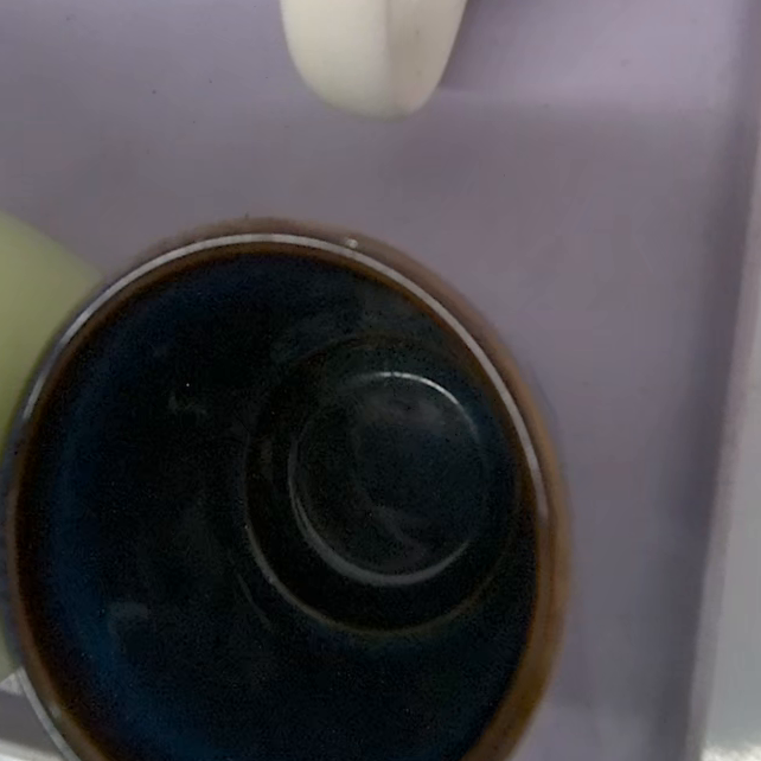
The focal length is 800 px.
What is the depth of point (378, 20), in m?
0.103
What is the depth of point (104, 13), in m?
0.176
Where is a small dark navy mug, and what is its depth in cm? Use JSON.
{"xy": [282, 530], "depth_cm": 14.4}
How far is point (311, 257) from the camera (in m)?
0.083
